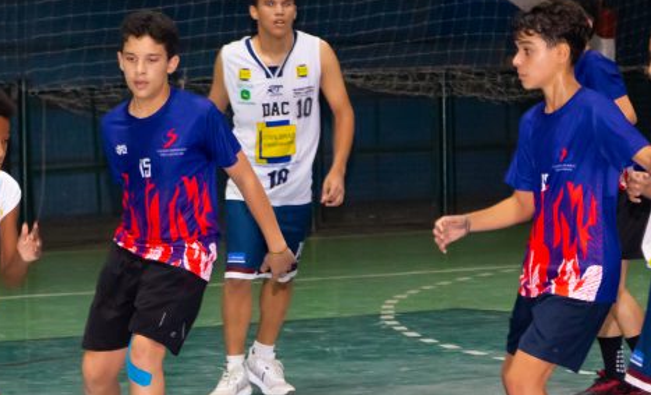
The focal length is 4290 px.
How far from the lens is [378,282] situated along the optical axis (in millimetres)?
34835

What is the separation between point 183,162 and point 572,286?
2.43 metres

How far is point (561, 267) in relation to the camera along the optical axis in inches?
566

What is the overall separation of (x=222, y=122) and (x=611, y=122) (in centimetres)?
257

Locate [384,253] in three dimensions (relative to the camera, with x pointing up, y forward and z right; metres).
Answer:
(-0.52, 40.31, 0.55)

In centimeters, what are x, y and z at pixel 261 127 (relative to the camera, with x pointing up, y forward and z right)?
(37, 2250, -34)

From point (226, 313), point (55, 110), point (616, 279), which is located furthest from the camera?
point (55, 110)

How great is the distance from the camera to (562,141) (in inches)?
569

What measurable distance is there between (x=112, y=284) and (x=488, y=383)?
6744mm

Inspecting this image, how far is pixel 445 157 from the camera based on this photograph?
4603 centimetres

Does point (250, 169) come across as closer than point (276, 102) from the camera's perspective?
Yes

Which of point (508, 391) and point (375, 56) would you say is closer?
point (508, 391)

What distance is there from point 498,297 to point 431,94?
622 inches

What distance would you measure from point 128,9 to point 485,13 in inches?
231

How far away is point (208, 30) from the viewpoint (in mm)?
48513

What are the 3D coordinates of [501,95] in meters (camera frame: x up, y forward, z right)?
(1.18, 49.88, 2.04)

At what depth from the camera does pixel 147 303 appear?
631 inches

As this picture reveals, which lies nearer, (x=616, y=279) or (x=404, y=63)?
(x=616, y=279)

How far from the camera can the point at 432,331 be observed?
27.9m

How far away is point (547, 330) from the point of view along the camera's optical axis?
14263 millimetres

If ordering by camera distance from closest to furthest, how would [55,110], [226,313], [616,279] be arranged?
[616,279], [226,313], [55,110]

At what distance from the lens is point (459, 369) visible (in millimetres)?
24187

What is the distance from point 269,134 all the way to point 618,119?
8305 mm
